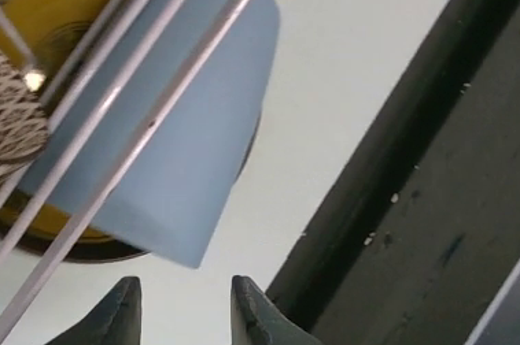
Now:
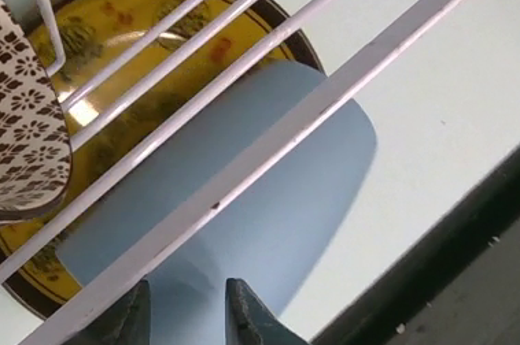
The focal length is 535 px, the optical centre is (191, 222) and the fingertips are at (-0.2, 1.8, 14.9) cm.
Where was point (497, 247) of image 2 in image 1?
[470, 93]
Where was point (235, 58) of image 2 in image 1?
out of view
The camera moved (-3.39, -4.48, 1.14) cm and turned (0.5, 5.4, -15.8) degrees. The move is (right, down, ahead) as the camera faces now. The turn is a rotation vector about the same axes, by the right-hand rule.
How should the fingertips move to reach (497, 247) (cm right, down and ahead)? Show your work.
Match in image 1: (470, 93)
Lens distortion: small
Without the rotation = (470, 93) rotated by (-0.5, -5.4, 15.8) degrees = (431, 174)
Parallax in y = 174 - 247 = -73 px
Pixels from centre = 174 - 222 = -48 px
Depth = (focal length * move down - pixels from centre * move ahead) / parallax = (535 * (-4.48) - (-48) * 1.14) / (-73) = (-2396.8 - (-54.72)) / (-73) = -2342.08 / (-73) = 32.1 cm
Right of the camera ≈ 18.5 cm
Down from the camera ≈ 1.5 cm
From the fingertips = (right, down, depth) - fingertips = (18.5, 1.5, 32.1) - (-0.2, 1.8, 14.9) = (18.7, -0.3, 17.2) cm
Between the fingers? no
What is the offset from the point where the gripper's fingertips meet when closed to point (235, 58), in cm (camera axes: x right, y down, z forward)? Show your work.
Match in image 1: out of view, so can't triangulate
Depth by eye ≈ 21.3 cm
Right of the camera = (x - centre x) * depth / focal length = (235 - 191) * 21.3 / 535 = 1.8 cm
Down from the camera = (y - centre y) * depth / focal length = (58 - 222) * 21.3 / 535 = -6.5 cm
From the fingertips = (right, down, depth) - fingertips = (1.8, -6.5, 21.3) - (-0.2, 1.8, 14.9) = (2.0, -8.3, 6.4) cm
Between the fingers? no
